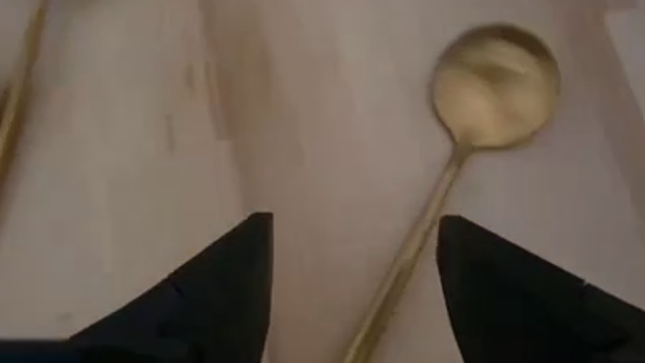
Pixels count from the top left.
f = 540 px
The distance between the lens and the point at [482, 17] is 7.5 inches.
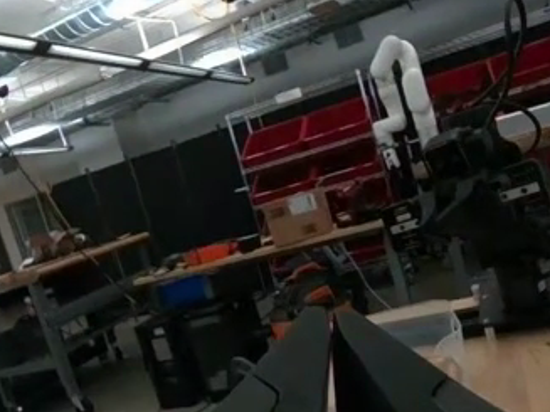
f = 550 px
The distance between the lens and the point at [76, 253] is 155.3 inches.
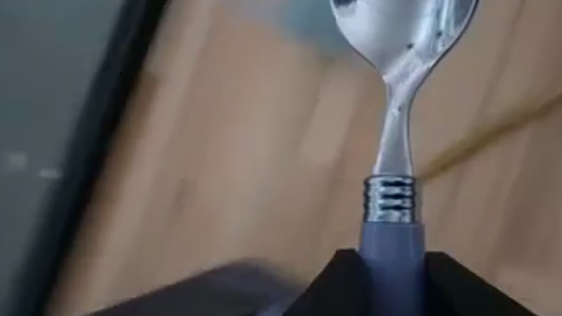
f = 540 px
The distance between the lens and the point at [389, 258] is 3.7 inches.
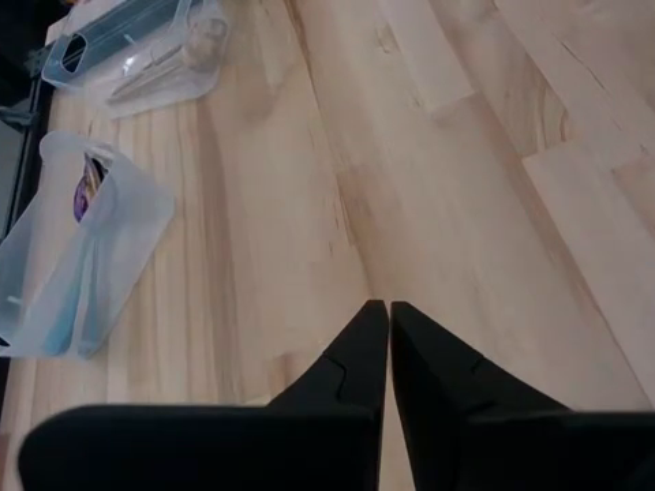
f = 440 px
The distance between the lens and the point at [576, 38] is 13.6 inches.
